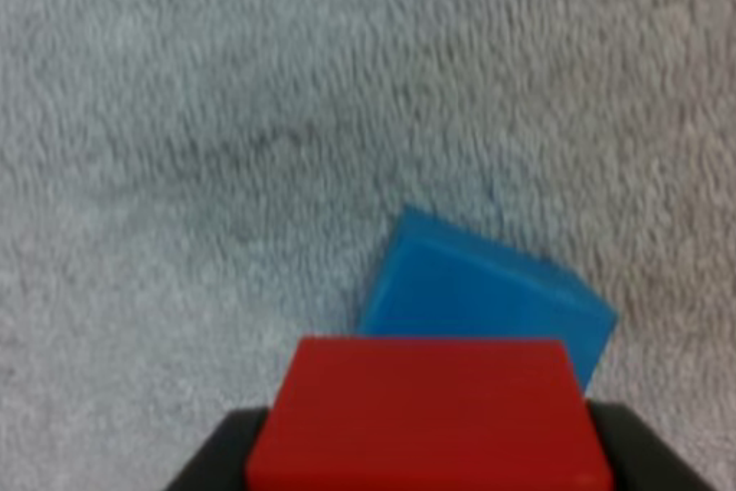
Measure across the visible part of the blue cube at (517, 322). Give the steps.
True size ≈ 4.1 cm
Edges: (380, 268), (601, 356)
Apparent size = √((601 − 380)² + (356 − 268)²) = 238 px
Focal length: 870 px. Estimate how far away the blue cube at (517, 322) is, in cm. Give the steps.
Distance from the camera = focal length × true size ÷ apparent size = 870 × 4.1 ÷ 238 = 15.0 cm
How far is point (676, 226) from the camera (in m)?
0.186
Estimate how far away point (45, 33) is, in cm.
18.3
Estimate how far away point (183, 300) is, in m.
0.194
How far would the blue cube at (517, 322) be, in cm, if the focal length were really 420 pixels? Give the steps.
Distance from the camera = focal length × true size ÷ apparent size = 420 × 4.1 ÷ 238 = 7.2 cm
